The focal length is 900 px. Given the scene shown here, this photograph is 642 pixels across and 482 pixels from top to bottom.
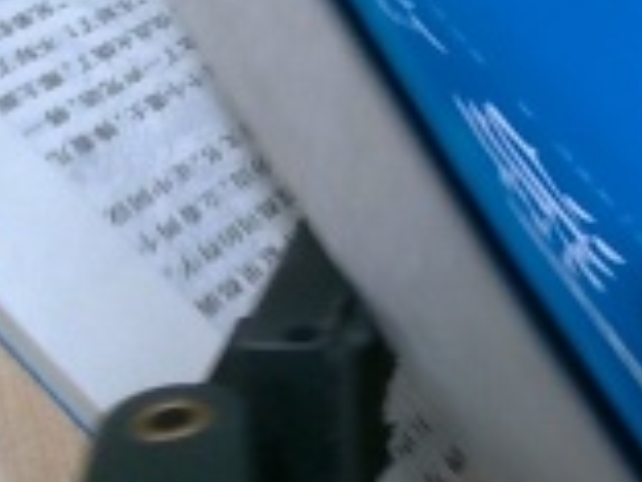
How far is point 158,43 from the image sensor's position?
0.539 ft

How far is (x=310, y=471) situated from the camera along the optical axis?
0.077 meters

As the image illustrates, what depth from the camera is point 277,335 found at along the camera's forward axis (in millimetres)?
77

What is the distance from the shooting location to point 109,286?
5.73 inches

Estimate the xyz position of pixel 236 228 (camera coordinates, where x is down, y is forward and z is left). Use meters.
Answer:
(-0.002, 0.147, 0.013)

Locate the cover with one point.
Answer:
(607, 10)

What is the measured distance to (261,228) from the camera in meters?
0.146

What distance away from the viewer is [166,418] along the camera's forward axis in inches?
2.86

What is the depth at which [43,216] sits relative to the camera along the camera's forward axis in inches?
5.89

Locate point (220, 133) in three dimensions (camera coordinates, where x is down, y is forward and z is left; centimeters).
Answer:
(-1.8, 15.5, 1.6)

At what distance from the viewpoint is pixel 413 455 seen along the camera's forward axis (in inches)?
4.61
